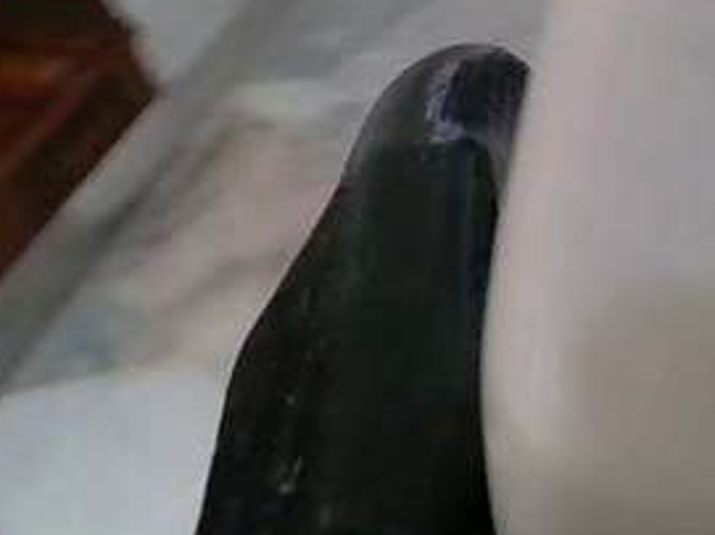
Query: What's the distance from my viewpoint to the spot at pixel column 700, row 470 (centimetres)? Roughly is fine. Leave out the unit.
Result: 7
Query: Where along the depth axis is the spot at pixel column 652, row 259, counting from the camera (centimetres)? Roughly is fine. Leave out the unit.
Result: 7
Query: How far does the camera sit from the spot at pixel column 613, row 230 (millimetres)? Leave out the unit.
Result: 74
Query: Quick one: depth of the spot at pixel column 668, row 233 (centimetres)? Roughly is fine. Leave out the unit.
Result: 7
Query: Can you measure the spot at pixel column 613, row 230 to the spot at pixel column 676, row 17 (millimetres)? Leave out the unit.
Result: 16
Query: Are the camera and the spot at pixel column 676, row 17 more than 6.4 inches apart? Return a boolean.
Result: False
